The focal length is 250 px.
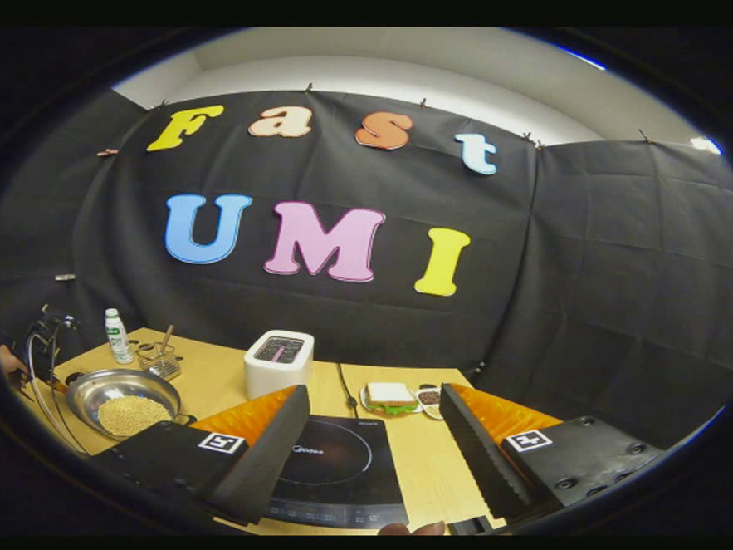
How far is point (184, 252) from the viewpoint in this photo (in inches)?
29.82

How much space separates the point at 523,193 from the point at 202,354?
136.7 centimetres

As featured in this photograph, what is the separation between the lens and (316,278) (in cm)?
81.4

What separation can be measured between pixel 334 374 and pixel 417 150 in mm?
887

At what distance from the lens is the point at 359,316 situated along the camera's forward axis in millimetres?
841

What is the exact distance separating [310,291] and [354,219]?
30.0cm

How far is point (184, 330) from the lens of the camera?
0.784 metres

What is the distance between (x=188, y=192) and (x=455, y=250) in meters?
1.028

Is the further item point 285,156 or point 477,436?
point 285,156

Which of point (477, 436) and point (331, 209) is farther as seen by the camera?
point (331, 209)

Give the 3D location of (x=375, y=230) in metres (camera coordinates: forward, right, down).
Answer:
(0.810, 0.029, -0.165)

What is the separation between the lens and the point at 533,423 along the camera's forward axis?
0.069 m

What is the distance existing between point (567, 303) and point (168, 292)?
1.502m

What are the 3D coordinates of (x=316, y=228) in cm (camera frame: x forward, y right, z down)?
(79.4, -16.0, -17.5)

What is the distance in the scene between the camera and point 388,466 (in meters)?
0.283

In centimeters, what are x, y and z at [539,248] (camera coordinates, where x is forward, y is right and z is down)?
(81.4, 68.6, -14.2)

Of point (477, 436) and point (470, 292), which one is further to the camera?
point (470, 292)

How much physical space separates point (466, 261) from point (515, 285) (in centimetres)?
26.3

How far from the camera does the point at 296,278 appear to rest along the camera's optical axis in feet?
2.653

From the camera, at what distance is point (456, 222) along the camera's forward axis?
0.833m

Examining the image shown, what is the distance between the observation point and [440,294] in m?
0.860
